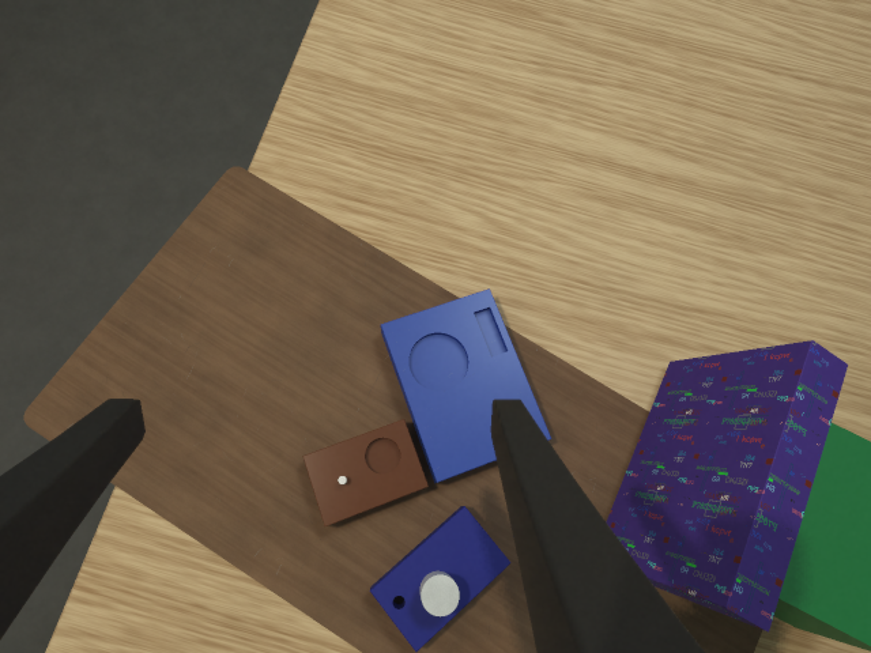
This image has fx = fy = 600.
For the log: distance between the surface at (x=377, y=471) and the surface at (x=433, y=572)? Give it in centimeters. 7.7 centimetres
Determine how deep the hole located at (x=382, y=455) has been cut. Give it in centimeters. 0.6 centimetres
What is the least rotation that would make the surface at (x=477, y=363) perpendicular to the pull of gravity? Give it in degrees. 0°
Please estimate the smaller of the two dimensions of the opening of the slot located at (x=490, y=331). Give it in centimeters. 1.4 centimetres
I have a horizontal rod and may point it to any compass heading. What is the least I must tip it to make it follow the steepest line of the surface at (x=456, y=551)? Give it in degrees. 0°
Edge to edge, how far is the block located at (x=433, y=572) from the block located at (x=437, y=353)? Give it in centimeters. 2.1 centimetres
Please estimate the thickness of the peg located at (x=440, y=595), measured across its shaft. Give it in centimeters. 2.4 centimetres
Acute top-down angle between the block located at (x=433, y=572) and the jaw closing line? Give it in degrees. 40°
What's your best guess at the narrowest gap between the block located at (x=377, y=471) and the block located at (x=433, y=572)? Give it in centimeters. 2.6 centimetres
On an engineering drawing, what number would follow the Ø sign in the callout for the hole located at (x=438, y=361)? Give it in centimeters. 4.4 centimetres
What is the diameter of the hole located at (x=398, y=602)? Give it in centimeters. 0.8 centimetres
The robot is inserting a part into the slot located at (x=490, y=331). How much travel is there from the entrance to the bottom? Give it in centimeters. 0.6 centimetres
